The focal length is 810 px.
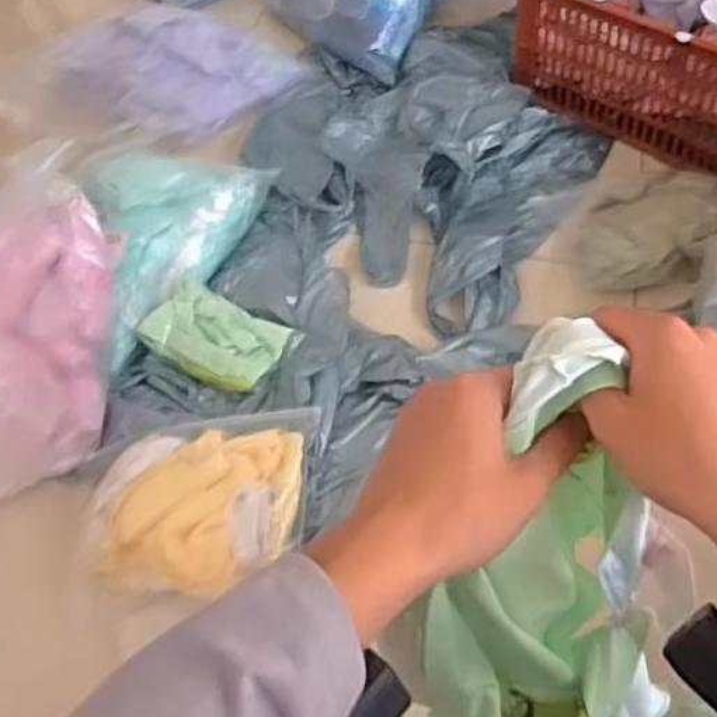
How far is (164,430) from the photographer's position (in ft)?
3.421

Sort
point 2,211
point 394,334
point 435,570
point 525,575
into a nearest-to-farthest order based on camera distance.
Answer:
1. point 435,570
2. point 525,575
3. point 2,211
4. point 394,334

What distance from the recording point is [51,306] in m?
1.015

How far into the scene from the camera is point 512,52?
140.8cm

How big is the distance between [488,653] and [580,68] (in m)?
1.064

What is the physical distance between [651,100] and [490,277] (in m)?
0.419

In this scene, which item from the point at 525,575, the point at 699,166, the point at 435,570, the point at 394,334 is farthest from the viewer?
the point at 699,166

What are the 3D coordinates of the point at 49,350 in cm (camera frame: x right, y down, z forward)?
(-35.9, -1.7, 100.0)

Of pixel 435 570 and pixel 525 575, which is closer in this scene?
pixel 435 570

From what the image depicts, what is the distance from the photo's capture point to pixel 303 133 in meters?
1.362

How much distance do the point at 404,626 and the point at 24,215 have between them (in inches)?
28.22

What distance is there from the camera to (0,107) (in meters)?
1.363

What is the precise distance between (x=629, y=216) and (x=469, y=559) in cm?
88.8

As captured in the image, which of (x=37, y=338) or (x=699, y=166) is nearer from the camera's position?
(x=37, y=338)

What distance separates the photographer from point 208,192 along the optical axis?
3.984 ft

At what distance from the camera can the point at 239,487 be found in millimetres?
980

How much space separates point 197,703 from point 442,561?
11.4 centimetres

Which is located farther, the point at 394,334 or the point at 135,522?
the point at 394,334

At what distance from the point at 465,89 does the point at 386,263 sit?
0.333m

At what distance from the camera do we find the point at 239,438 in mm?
1012

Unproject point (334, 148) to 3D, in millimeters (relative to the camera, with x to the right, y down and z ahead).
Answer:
(-40, -357, 1343)

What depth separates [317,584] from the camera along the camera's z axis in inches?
14.19

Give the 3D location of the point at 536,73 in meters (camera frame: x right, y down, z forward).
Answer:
(0.313, -0.498, 1.347)
